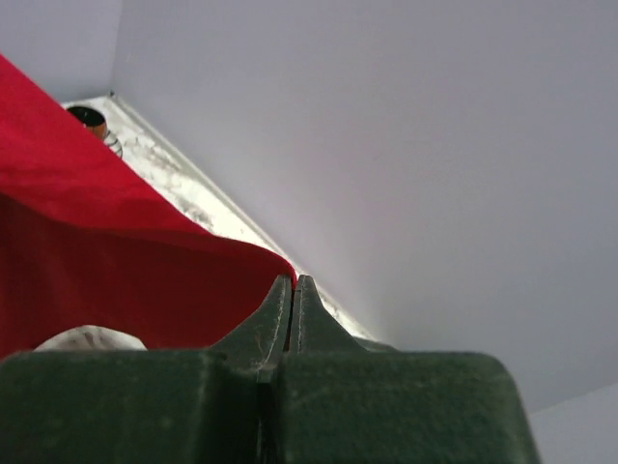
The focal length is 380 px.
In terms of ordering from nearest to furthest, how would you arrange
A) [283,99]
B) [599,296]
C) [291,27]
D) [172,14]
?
[599,296]
[291,27]
[283,99]
[172,14]

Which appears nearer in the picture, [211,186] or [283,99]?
[283,99]

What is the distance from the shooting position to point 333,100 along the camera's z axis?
2.189ft

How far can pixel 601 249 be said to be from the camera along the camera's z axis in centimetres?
55.3

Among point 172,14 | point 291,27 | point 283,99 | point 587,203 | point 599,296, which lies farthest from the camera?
point 172,14

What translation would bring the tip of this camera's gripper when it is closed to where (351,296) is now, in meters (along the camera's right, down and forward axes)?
(0.092, 0.117, 0.687)

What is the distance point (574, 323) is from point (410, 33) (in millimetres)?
531

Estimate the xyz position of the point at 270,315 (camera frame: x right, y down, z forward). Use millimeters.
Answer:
(-11, 22, 100)

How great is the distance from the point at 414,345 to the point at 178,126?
2.398 feet

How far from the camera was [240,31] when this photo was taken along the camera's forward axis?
2.306 feet

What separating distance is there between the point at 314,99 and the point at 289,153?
12.3 centimetres

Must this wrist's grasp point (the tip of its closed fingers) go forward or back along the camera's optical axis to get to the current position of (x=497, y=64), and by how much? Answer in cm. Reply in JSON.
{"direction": "forward", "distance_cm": 37.7}

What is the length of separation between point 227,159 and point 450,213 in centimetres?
49.3

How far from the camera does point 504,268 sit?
63.6cm

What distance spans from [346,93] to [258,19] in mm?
212

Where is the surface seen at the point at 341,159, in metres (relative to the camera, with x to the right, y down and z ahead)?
(0.055, -0.138, 0.709)

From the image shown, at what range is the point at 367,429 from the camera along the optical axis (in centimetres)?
3.0

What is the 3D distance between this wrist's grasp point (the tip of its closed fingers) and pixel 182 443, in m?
0.118

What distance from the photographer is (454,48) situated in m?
0.545

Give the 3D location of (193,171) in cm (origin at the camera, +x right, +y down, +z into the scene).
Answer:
(-27.9, -14.7, 89.6)

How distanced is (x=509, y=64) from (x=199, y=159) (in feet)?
2.174

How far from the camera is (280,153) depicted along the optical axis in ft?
2.536

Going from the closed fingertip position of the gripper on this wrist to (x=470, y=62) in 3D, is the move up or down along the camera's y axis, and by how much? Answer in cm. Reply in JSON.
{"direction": "up", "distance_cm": 26.7}

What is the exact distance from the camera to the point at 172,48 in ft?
2.636

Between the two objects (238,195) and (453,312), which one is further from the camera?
(238,195)

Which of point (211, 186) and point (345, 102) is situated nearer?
point (345, 102)

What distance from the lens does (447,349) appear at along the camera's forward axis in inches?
30.05
